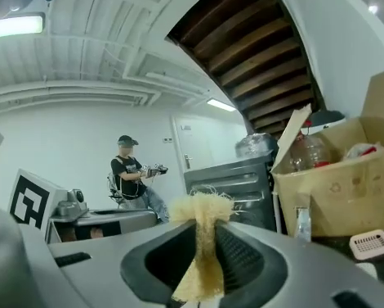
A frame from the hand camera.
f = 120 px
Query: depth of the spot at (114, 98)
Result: Approximately 1.90 metres.
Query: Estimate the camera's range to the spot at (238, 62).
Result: 1.37 metres or so.
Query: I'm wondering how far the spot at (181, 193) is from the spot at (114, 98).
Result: Approximately 2.16 metres.
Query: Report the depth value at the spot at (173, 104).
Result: Maybe 2.76 metres.
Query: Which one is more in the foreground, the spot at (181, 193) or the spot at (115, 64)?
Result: Going with the spot at (115, 64).
